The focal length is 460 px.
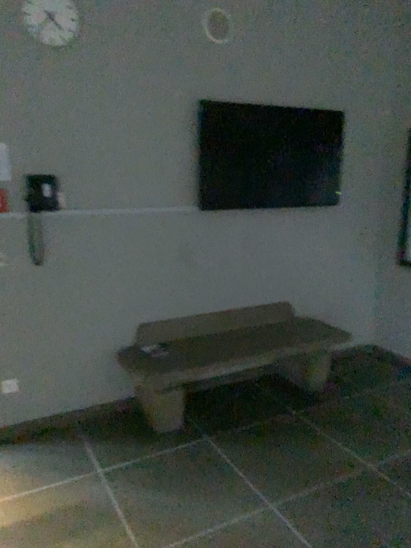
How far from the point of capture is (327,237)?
3881 millimetres

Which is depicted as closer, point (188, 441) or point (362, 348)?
point (188, 441)

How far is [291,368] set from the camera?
3.63 meters

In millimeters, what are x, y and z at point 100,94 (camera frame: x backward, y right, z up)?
(-2840, -641, 1070)

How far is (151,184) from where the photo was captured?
3102mm

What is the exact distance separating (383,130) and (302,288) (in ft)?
5.00

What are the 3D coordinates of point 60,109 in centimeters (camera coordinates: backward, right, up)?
(-275, -86, 95)

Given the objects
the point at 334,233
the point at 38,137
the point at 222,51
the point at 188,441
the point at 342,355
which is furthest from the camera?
the point at 342,355

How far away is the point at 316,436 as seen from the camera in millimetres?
2955

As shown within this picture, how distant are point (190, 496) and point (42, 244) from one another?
169 cm

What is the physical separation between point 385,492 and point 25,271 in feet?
7.83

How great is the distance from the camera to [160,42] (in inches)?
116

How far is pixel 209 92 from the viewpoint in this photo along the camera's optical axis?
3.17 m

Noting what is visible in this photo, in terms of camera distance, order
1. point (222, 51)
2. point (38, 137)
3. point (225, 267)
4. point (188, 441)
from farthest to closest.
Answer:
point (225, 267), point (222, 51), point (188, 441), point (38, 137)

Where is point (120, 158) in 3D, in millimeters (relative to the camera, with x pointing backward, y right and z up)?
(-2971, -546, 706)

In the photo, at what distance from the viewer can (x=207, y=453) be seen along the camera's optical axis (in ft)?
9.07

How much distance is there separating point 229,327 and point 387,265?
5.61ft

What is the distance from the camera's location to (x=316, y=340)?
3.42 metres

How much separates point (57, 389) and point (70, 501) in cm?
84

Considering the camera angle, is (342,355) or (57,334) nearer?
(57,334)

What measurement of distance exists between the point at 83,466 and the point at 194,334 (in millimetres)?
1172

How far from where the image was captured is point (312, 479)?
8.33 feet

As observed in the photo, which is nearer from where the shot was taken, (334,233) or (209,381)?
(209,381)
